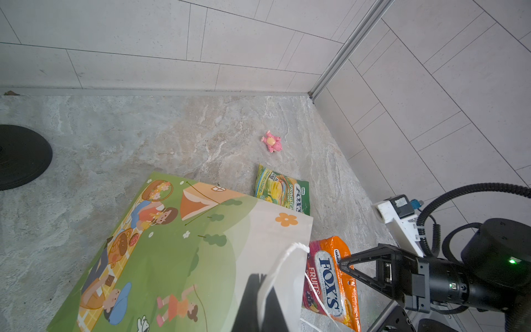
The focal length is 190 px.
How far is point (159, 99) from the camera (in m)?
0.480
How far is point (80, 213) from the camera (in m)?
0.319
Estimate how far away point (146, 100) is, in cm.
46.4
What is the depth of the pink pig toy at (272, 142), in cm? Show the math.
Real span ≈ 6.0 cm
Opposite edges: (266, 136), (281, 150)
Apparent span = √((281 − 266)² + (150 − 136)²) = 21 px
Depth = focal length × real span ÷ apparent span = 190 × 6.0 ÷ 21 = 54.3 cm
